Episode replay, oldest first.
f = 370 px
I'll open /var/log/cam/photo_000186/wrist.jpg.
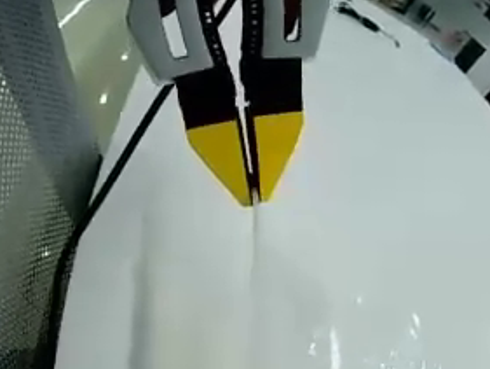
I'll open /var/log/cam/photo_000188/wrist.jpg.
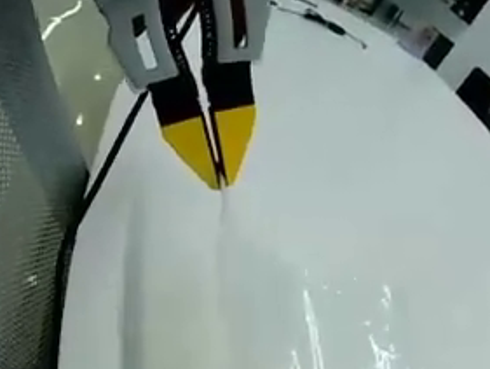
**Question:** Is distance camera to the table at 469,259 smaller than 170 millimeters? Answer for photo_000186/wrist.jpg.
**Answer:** no

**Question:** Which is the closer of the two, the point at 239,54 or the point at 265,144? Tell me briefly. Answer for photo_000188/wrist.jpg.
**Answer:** The point at 239,54 is closer to the camera.

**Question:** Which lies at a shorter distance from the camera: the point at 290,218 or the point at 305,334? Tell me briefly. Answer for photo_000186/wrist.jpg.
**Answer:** Closer: the point at 305,334

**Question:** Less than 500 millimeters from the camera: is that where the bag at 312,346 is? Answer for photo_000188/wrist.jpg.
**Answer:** yes

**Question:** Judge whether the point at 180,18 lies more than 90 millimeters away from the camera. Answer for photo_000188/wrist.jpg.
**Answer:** yes

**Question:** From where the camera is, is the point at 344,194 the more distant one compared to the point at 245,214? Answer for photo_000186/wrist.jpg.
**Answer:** yes

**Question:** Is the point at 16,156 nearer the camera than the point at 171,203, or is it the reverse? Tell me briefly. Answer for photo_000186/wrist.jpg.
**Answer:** the point at 16,156

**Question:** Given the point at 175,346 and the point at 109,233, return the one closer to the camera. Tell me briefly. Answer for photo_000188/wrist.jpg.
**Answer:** Should be the point at 175,346.

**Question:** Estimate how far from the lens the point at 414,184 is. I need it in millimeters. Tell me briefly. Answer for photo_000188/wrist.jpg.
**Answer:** 496 millimeters.

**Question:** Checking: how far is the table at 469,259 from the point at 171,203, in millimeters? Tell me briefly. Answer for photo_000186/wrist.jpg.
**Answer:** I get 354 millimeters.

